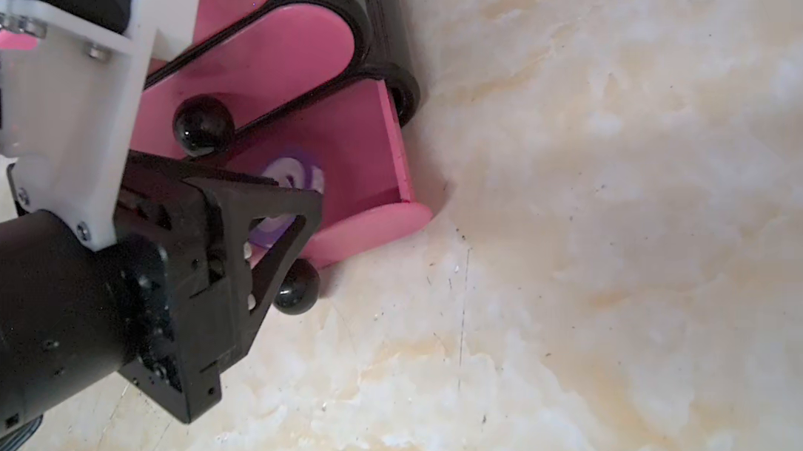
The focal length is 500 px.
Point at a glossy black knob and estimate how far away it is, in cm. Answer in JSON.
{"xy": [204, 129], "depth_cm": 25.8}
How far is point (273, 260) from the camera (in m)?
0.230
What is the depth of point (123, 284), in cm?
16.6
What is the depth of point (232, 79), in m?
0.253
